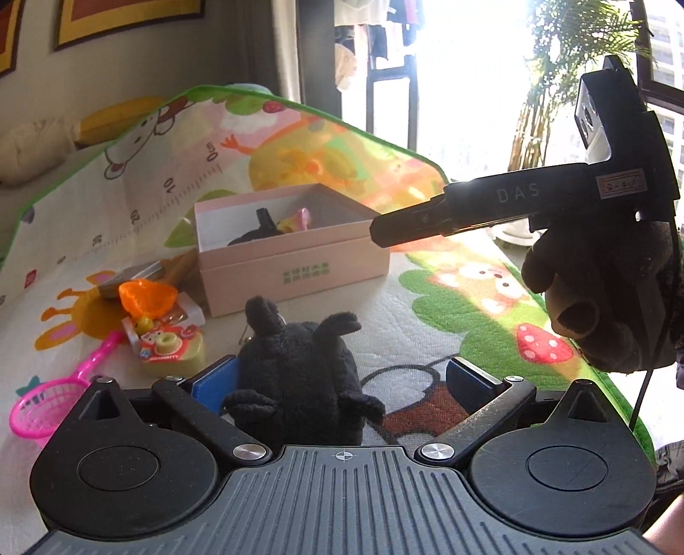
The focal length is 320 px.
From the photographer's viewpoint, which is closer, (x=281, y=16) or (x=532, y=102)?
(x=281, y=16)

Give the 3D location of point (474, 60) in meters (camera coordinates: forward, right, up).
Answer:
(1.762, 0.952, 1.591)

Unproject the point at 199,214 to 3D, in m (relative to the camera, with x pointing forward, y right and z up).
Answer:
(0.416, -0.202, 0.094)

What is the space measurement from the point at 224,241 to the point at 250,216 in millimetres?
52

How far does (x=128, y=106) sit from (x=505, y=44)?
207.7cm

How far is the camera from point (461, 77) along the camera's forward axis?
79.97 inches

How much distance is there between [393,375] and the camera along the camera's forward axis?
0.230 metres

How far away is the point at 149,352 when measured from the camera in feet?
0.712

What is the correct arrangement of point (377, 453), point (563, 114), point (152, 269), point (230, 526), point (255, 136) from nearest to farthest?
point (230, 526) < point (377, 453) < point (152, 269) < point (255, 136) < point (563, 114)

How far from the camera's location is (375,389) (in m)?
0.220

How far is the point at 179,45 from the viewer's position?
94.7cm

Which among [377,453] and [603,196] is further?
[603,196]

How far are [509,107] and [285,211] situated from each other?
6.552 ft

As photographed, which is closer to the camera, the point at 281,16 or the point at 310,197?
the point at 310,197

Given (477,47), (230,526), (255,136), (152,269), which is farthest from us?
(477,47)

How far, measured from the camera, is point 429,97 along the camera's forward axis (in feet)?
8.071

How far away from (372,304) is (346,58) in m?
1.610

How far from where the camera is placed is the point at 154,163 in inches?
21.58

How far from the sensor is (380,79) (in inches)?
111.52

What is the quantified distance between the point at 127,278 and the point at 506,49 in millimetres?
2234

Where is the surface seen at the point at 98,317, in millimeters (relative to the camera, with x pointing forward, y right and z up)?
(279, -272, -41)

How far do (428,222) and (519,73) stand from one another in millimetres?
2067

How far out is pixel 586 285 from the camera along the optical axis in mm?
141
